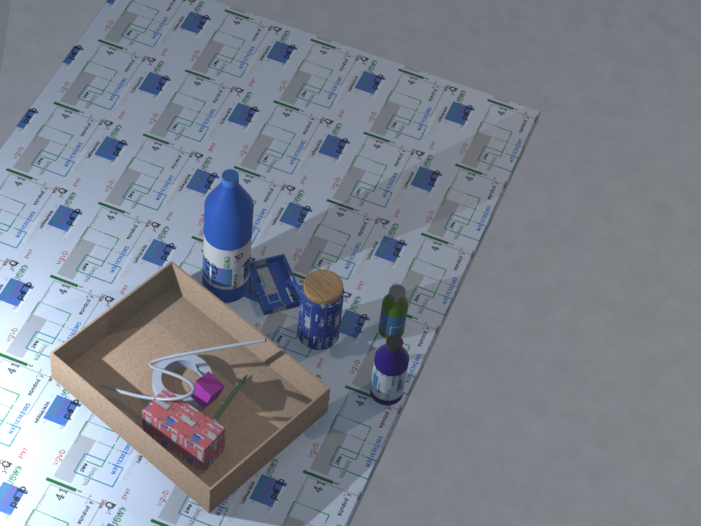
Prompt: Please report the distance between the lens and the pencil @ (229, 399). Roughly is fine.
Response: 3.3 m

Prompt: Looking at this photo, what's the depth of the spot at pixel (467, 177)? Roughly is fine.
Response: 3.7 m

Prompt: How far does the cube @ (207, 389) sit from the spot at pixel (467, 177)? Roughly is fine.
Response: 0.8 m

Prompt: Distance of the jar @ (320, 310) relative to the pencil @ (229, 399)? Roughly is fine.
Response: 0.2 m

